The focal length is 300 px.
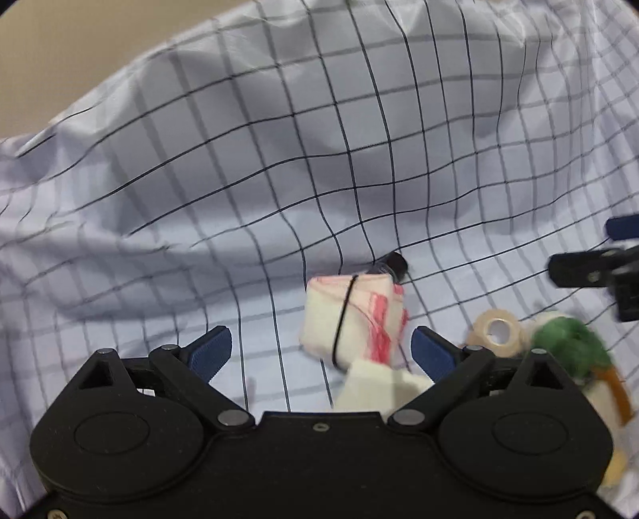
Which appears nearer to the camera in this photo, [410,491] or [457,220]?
[410,491]

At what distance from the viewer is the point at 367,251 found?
0.307m

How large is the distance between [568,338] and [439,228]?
0.623 feet

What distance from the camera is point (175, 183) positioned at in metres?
0.216

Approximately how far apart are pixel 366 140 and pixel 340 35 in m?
0.095

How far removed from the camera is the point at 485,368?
8.1 centimetres

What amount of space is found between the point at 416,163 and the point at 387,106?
64 millimetres

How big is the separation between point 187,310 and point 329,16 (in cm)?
30.3

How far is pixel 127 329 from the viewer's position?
255 millimetres

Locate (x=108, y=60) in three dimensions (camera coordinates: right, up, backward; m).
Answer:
(-0.183, 0.171, -0.160)

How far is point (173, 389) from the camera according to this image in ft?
0.234

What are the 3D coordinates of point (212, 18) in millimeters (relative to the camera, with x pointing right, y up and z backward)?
(-85, 187, -160)

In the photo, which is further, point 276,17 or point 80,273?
point 80,273

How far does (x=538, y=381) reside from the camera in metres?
0.072

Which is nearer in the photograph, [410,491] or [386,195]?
[410,491]

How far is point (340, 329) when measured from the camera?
19.9cm

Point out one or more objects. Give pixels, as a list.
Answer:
- beige tape roll [497,333]
- black band [343,321]

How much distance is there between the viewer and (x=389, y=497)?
0.125 feet
